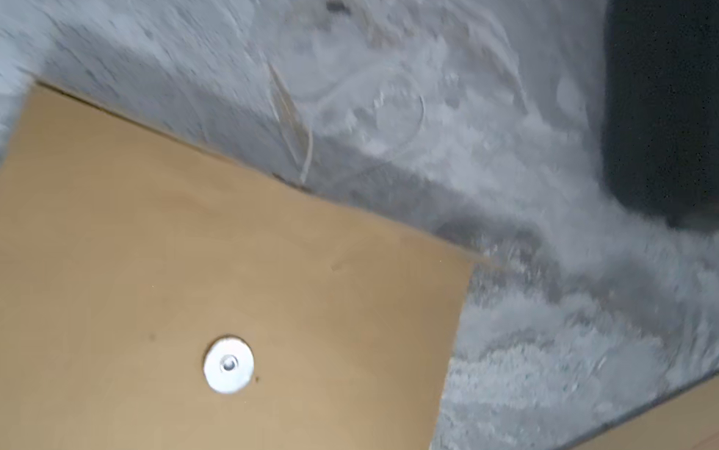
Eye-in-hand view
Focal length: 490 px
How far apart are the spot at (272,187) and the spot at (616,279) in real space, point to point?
9.1 in.
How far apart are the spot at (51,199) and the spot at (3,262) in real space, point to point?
1.2 in.
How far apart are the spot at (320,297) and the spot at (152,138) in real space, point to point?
4.3 in.
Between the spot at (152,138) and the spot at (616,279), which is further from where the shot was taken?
The spot at (616,279).
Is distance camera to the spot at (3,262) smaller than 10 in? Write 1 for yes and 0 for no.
1
